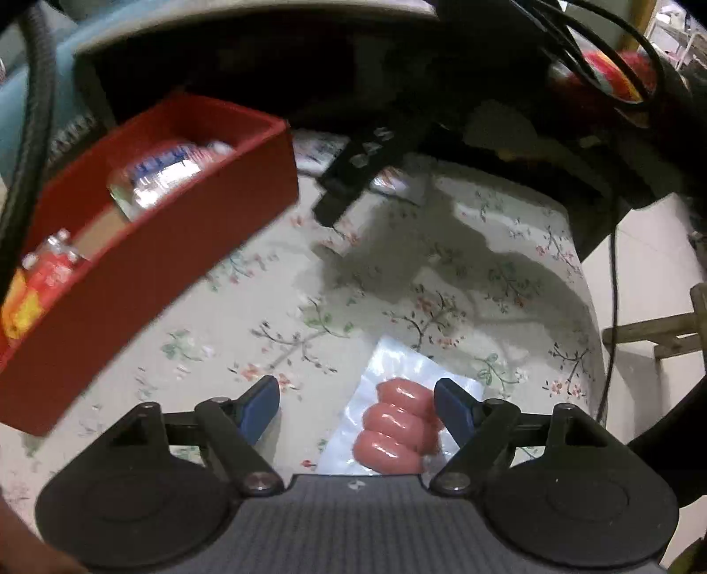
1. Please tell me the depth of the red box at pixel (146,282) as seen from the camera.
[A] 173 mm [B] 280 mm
A
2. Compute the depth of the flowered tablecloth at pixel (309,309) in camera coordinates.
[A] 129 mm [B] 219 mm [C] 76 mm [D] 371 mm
B
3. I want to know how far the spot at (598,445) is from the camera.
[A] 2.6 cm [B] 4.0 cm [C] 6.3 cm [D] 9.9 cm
C
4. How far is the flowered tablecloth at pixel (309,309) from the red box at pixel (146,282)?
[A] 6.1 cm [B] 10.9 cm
B
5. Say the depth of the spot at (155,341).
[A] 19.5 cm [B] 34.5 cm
A
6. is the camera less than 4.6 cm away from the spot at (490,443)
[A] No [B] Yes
A
